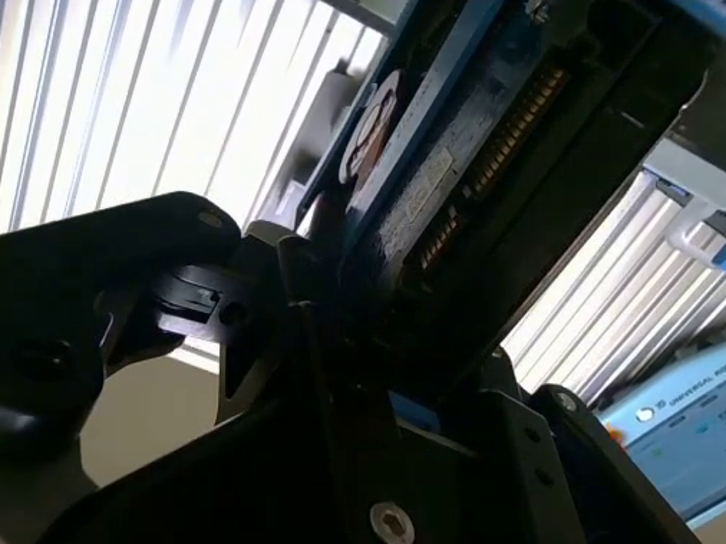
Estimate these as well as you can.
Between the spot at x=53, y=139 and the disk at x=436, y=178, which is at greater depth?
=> spot at x=53, y=139
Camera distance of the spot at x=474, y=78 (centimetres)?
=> 10.7
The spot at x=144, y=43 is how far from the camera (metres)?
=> 0.414
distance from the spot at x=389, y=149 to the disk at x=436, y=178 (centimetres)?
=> 2.6
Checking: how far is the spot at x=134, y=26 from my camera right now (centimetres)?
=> 40.8
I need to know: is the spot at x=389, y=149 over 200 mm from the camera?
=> no
